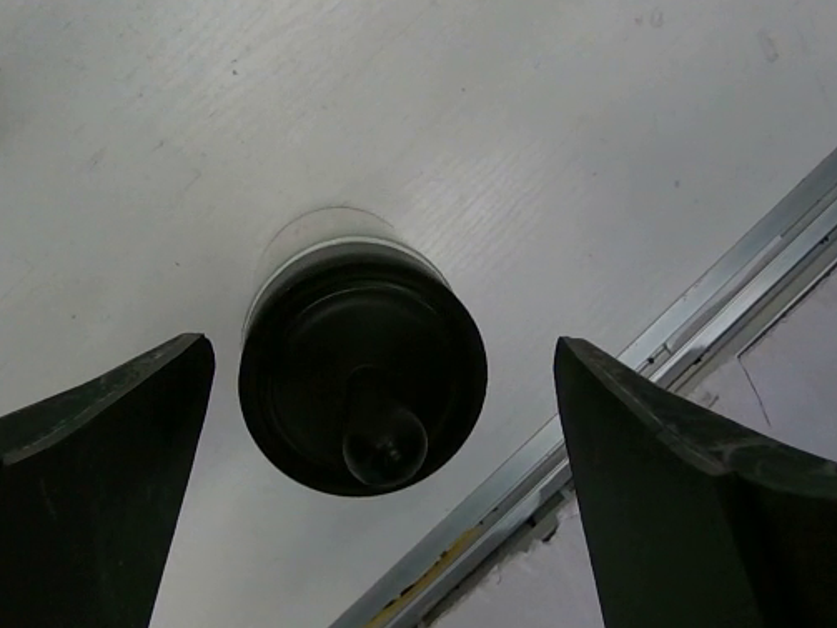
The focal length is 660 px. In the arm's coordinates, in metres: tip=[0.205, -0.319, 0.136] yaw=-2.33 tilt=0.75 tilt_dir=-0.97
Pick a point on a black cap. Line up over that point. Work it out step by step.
Black cap: at (363, 372)
Where the gripper would land: (377, 345)
Error right in the image ≈ -0.004 m
Error up in the image ≈ -0.005 m
Image right, in the arm's axes = (cos(yaw), sin(yaw)) = (cos(-2.33), sin(-2.33)) = (-0.688, -0.725)
Image up, in the arm's axes = (-sin(yaw), cos(yaw)) = (0.725, -0.688)
Move = error right × image right + error up × image up = -0.004 × (-0.688, -0.725) + (-0.005) × (0.725, -0.688) = (-0.001, 0.006) m
Goal = tip + move = (0.205, -0.319) + (-0.001, 0.006) = (0.204, -0.313) m
Length of the move = √((-0.001)² + 0.006²) = 0.006 m
Lined up before moving (within 0.02 m)? 0.006 < 0.02, so yes
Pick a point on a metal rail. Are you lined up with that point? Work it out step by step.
Metal rail: at (749, 289)
Where the gripper would land: (377, 345)
Error right in the image ≈ 0.186 m
Error up in the image ≈ -0.011 m, after correcting for the viewing angle (in raw pixels, the point is above the landing spot)
Image right, in the arm's axes = (cos(yaw), sin(yaw)) = (cos(-2.33), sin(-2.33)) = (-0.688, -0.725)
Image up, in the arm's axes = (-sin(yaw), cos(yaw)) = (0.725, -0.688)
Move = error right × image right + error up × image up = 0.186 × (-0.688, -0.725) + (-0.011) × (0.725, -0.688) = (-0.136, -0.127) m
Goal = tip + move = (0.205, -0.319) + (-0.136, -0.127) = (0.069, -0.446) m
Length of the move = √((-0.136)² + (-0.127)²) = 0.186 m
Lined up (within 0.02 m)? 0.186 ≥ 0.02, so no
